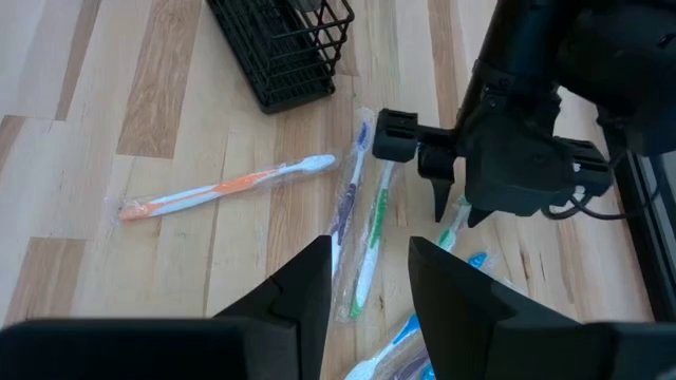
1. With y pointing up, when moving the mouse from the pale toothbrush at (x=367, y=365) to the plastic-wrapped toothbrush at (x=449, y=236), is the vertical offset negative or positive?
positive
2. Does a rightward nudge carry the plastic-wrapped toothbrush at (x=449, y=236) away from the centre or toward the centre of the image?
away from the centre
